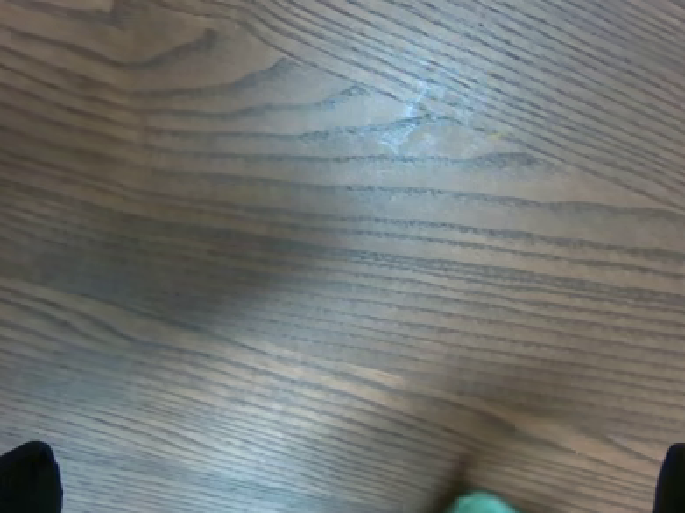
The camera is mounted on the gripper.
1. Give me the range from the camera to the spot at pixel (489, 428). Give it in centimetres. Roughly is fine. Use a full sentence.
The spot at pixel (489, 428) has a depth from the camera of 29 cm.
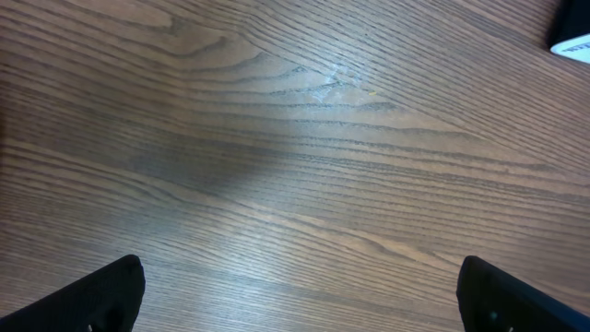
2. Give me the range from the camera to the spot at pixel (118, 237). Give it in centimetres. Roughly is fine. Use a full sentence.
The spot at pixel (118, 237) has a depth from the camera of 25 cm.
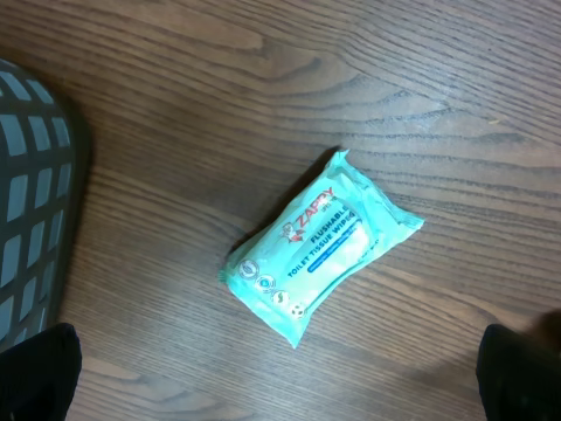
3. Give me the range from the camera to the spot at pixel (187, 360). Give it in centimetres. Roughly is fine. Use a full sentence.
The spot at pixel (187, 360) has a depth from the camera of 32 cm.
